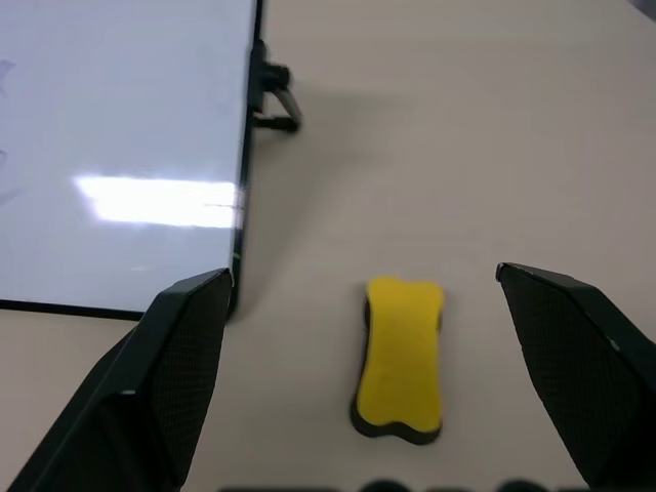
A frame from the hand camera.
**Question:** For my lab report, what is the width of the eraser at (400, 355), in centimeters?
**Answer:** 3.3 centimeters.

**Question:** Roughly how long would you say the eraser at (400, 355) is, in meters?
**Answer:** 0.072 meters.

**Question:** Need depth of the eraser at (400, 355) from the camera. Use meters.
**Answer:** 0.180 meters.

